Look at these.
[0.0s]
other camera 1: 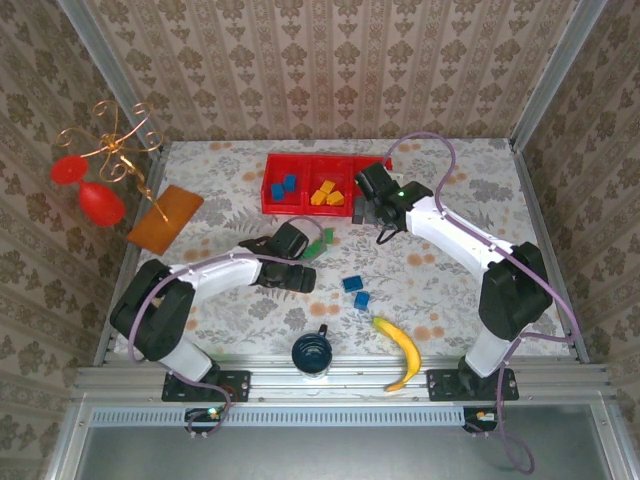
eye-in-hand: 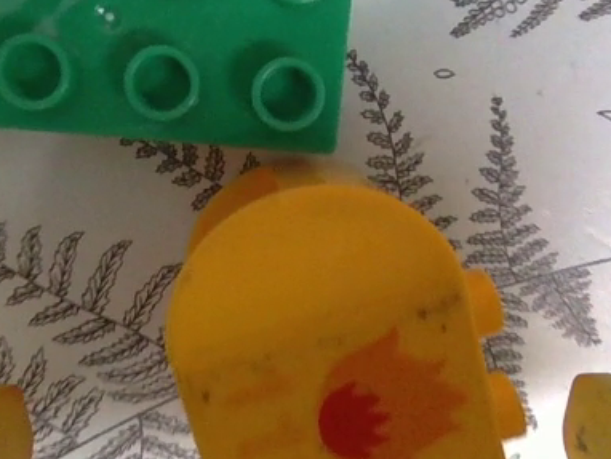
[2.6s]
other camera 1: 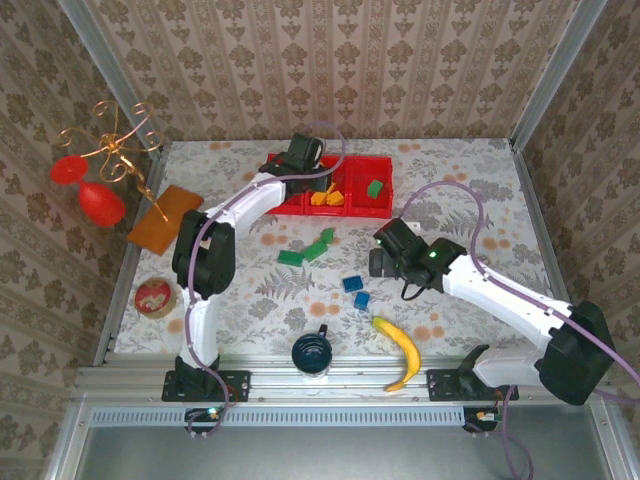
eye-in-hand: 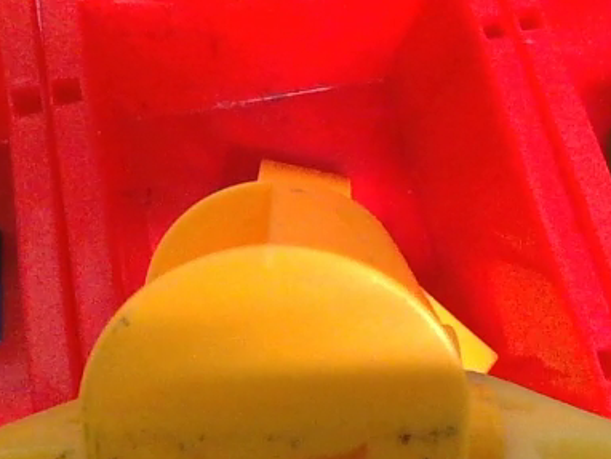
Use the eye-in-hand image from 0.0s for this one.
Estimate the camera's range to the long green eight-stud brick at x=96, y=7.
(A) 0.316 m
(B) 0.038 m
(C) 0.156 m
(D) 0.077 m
(D) 0.077 m
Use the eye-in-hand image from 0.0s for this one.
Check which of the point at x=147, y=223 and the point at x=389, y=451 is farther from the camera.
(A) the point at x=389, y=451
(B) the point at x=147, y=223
(B) the point at x=147, y=223
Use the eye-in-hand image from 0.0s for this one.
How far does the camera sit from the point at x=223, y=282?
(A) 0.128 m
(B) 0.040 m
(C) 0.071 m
(C) 0.071 m
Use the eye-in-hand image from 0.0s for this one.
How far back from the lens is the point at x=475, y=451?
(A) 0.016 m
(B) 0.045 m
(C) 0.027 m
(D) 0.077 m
(D) 0.077 m
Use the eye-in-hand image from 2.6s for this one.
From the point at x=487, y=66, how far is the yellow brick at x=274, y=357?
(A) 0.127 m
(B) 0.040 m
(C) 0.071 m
(A) 0.127 m
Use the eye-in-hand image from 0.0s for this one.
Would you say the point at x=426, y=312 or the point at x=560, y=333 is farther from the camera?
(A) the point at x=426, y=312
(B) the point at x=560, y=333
(B) the point at x=560, y=333
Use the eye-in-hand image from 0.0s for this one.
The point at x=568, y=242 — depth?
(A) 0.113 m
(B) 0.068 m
(A) 0.113 m
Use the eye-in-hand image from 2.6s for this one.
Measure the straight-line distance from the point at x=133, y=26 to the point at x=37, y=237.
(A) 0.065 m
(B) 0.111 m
(A) 0.065 m
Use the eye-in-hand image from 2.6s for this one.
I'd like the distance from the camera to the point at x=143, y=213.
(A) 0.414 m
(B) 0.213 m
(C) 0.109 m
(B) 0.213 m
